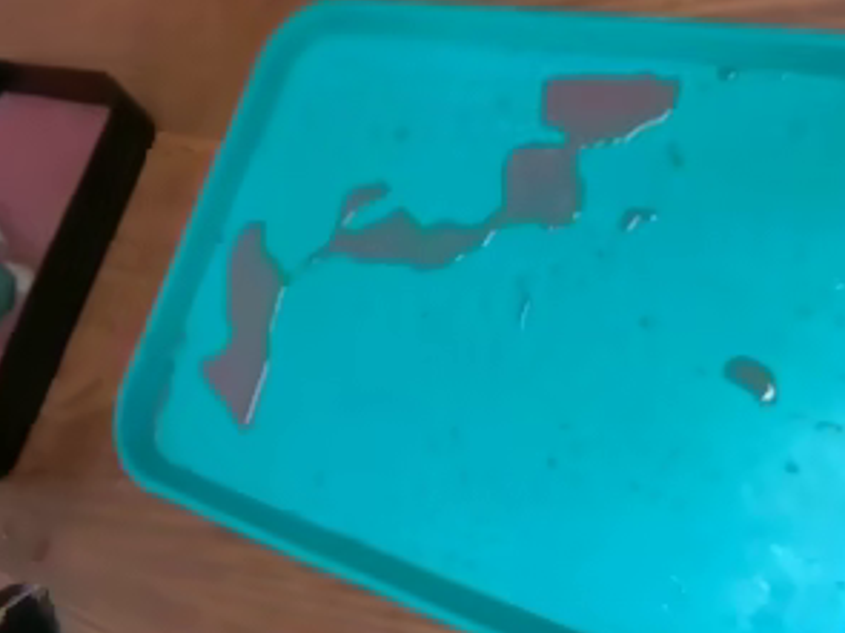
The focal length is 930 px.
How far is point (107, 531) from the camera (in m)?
0.515
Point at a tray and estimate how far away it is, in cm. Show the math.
Location: (591, 236)
Opposite edges: (461, 628), (707, 23)
Size in pixels = √((707 − 461)² + (628 − 23)²) = 653 px
True size ≈ 30.6 cm
Distance from the camera = focal length × true size ÷ size in pixels = 930 × 30.6 ÷ 653 = 43.6 cm
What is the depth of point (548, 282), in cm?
45.4
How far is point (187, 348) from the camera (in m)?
0.533
